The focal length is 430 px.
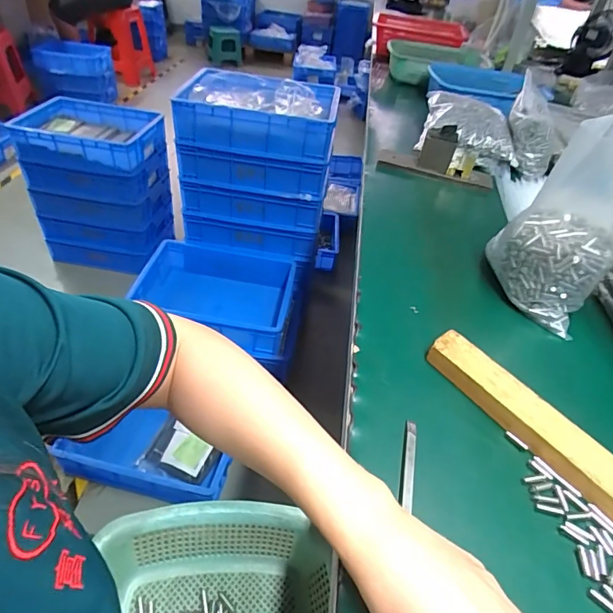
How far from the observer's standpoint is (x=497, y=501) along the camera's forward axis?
35.9 cm

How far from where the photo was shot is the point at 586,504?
0.357m

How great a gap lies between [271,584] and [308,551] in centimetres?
5.3

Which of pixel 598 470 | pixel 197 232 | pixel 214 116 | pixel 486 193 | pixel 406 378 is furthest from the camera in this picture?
pixel 197 232

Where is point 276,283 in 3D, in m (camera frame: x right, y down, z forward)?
(-0.093, -0.070, 1.309)

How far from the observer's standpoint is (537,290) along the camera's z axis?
0.510m

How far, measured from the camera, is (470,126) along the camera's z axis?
0.806m

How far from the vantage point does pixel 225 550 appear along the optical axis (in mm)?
421

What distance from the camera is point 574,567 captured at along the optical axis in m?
0.324

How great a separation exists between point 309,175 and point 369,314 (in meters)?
0.645

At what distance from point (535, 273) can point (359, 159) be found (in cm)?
189.4

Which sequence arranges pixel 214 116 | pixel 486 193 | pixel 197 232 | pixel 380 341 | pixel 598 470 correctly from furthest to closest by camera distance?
pixel 197 232 → pixel 214 116 → pixel 486 193 → pixel 380 341 → pixel 598 470

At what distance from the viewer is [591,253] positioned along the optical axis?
0.480 meters

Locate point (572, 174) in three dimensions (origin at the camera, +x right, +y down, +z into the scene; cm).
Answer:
(30.3, -15.1, 49.8)

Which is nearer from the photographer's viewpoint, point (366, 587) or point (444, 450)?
point (366, 587)

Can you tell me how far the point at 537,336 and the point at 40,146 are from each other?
1.437 m

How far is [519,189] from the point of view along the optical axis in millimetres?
820

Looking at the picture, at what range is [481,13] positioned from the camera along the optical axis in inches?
62.79

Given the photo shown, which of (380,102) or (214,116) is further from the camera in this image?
(380,102)

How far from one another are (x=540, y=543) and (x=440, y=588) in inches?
5.90

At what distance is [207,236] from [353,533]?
3.642ft

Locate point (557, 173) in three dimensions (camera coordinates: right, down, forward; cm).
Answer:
(27.2, -14.4, 47.3)
